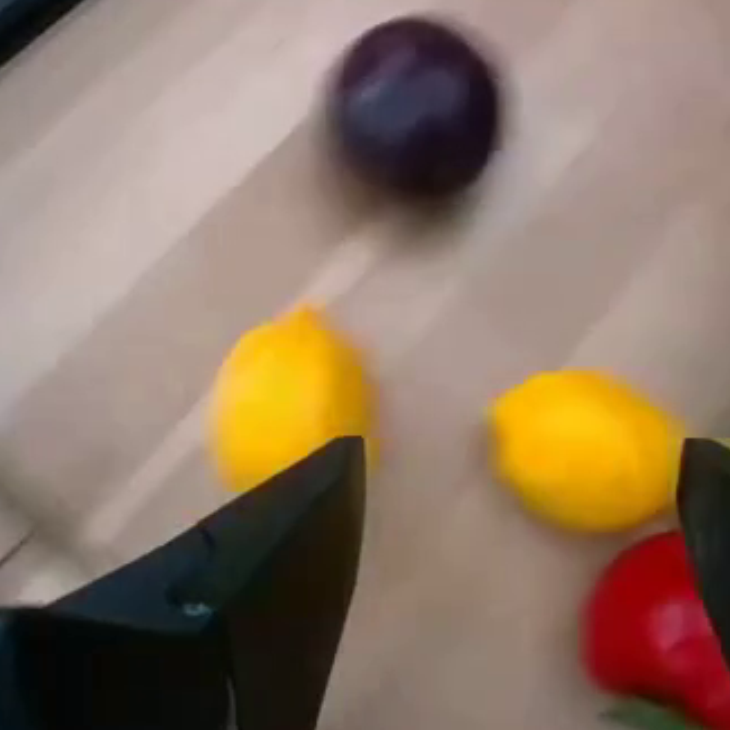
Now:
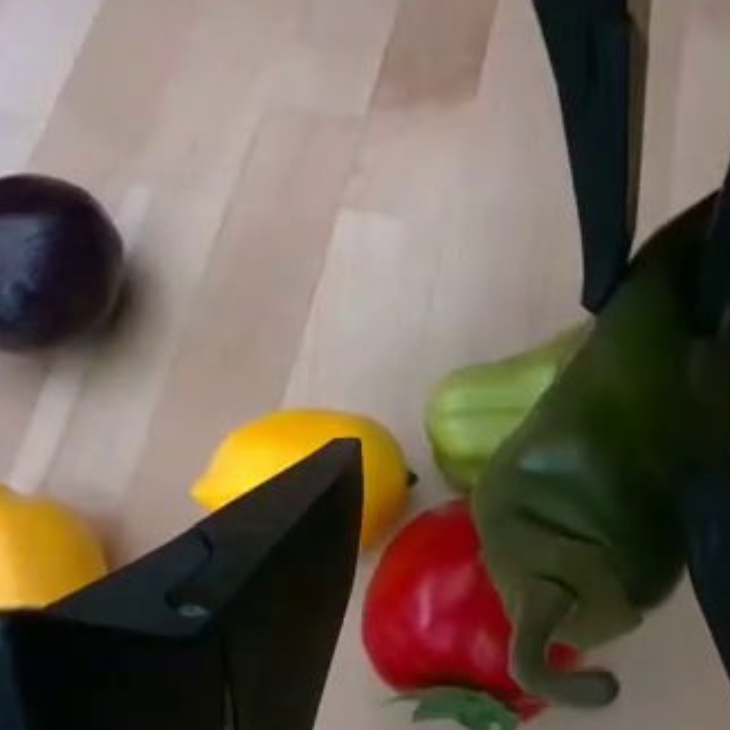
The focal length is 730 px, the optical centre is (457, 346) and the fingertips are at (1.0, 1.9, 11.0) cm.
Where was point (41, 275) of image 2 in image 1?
[429, 128]
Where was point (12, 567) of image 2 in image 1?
[315, 399]
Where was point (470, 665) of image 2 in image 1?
[700, 705]
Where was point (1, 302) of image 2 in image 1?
[394, 136]
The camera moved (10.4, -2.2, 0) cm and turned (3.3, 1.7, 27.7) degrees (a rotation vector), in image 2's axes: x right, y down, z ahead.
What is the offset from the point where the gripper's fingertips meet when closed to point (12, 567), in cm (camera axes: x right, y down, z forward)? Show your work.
In image 1: (315, 399)
Lens distortion: small
Corrected for the turn = (315, 399) rotated by (-3.3, -1.7, -27.7) degrees = (344, 506)
Shift in x = 344 - 12 = 332 px
Pixels from centre = 344 - 457 = -113 px
Depth = (focal length · move right - pixels from centre · move ahead) / shift = (730 · 10.4 - (-113) · 0) / 332 = (7592 - 0) / 332 = 7592 / 332 = 22.9 cm
Right of the camera ≈ -14.2 cm
Down from the camera ≈ 7.0 cm
From the fingertips = (right, down, depth) - fingertips = (-14.2, 7.0, 22.9) - (1.0, 1.9, 11.0) = (-15.2, 5.1, 11.9) cm
Between the fingers? no
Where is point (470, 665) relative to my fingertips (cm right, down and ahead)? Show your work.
In image 1: (700, 705)
Lens distortion: small
Corrected for the turn = (700, 705) rotated by (-3.3, -1.7, -27.7) degrees = (833, 599)
Shift in x = 833 - 470 = 363 px
Pixels from centre = 833 - 457 = 376 px
Depth = (focal length · move right - pixels from centre · move ahead) / shift = (730 · 10.4 - 376 · 0) / 363 = (7592 - 0) / 363 = 7592 / 363 = 20.9 cm
Right of the camera = (x - centre x) · depth / focal length = (470 - 457) · 20.9 / 730 = 0.4 cm
Down from the camera = (y - centre y) · depth / focal length = (665 - 346) · 20.9 / 730 = 9.1 cm
From the fingertips = (right, down, depth) - fingertips = (0.4, 9.1, 20.9) - (1.0, 1.9, 11.0) = (-0.6, 7.2, 9.9) cm
Between the fingers? no
